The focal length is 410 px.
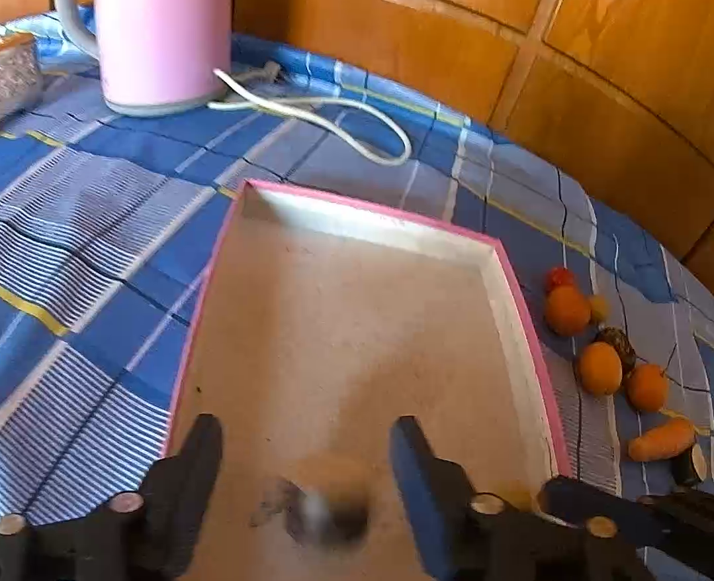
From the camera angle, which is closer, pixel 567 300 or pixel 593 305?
pixel 567 300

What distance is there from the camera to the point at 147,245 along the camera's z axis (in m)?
0.231

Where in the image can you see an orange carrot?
[662, 440]

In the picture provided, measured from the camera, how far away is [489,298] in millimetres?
283

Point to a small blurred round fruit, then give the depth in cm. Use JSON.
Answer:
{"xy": [331, 508], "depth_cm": 14.4}

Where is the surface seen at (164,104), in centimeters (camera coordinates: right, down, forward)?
(-18.4, -18.9, 34.1)

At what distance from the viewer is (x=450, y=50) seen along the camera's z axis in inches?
16.94

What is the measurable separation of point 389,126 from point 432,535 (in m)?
0.418

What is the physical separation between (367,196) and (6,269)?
0.279 metres

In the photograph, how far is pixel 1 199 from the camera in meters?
0.228

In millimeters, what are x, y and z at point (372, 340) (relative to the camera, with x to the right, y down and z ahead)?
(9, 28, 228)

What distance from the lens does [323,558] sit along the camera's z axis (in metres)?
0.143

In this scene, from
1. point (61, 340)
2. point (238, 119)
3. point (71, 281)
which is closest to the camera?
point (61, 340)

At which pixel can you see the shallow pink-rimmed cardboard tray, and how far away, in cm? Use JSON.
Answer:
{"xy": [527, 335], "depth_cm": 23.6}

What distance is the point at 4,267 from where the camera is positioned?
0.620 feet

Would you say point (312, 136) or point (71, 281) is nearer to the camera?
point (71, 281)

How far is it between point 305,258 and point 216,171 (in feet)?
0.378

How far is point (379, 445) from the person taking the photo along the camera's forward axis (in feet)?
0.615

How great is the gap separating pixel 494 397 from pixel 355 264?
0.399 ft

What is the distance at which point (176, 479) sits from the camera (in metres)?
0.079
